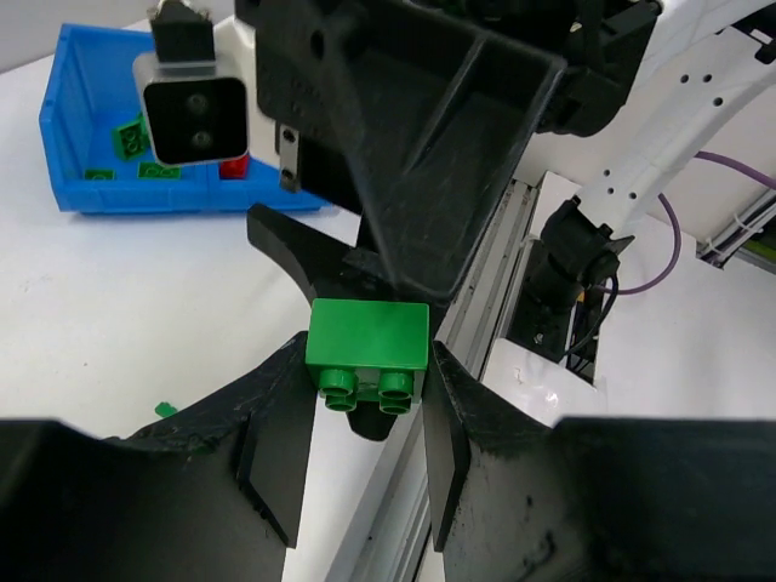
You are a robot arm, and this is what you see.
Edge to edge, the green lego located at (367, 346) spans 3 cm.
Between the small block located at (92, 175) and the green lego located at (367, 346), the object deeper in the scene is the small block.
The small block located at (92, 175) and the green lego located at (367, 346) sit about 56 cm from each other.
